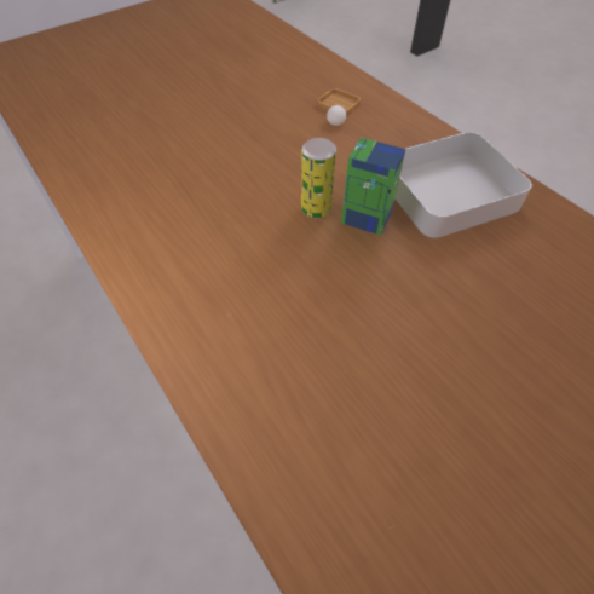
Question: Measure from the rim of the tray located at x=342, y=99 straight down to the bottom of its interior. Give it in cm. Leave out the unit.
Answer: 1.1

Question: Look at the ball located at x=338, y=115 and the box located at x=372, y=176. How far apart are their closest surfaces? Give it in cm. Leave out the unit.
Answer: 22.0

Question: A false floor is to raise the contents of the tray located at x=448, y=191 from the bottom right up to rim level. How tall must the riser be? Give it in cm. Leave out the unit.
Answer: 4.8

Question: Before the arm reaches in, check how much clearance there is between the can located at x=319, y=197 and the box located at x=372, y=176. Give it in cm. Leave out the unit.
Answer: 2.6

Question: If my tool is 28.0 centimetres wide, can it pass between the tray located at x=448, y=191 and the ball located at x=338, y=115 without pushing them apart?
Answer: Nope.

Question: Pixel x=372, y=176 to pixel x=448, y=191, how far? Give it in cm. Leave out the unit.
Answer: 22.2

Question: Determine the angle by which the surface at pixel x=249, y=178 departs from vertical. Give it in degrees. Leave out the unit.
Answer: 90

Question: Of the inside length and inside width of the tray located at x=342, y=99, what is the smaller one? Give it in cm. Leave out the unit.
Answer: 6.2

